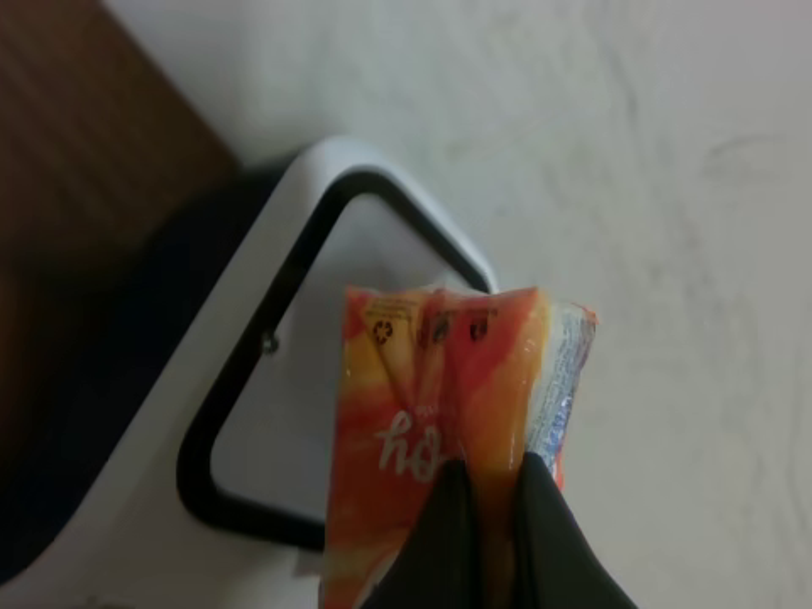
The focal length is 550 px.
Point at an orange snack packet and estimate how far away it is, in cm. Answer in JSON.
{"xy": [462, 362], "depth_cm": 9.3}
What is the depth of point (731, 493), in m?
0.295
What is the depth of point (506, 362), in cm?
9.0
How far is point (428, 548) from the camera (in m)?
0.065
